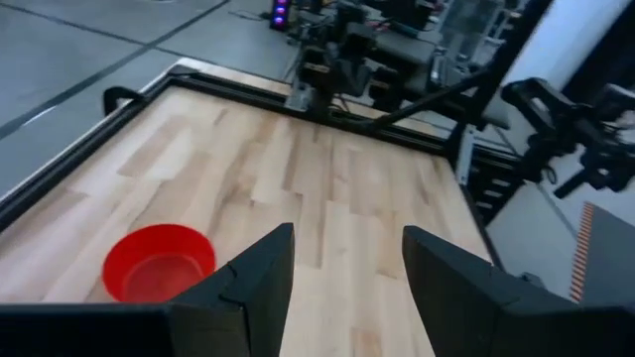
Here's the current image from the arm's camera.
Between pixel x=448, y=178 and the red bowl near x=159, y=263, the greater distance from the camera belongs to pixel x=448, y=178.
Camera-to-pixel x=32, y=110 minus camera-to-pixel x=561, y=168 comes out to 34.4 in.
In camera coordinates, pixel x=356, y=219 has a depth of 22.5 in.
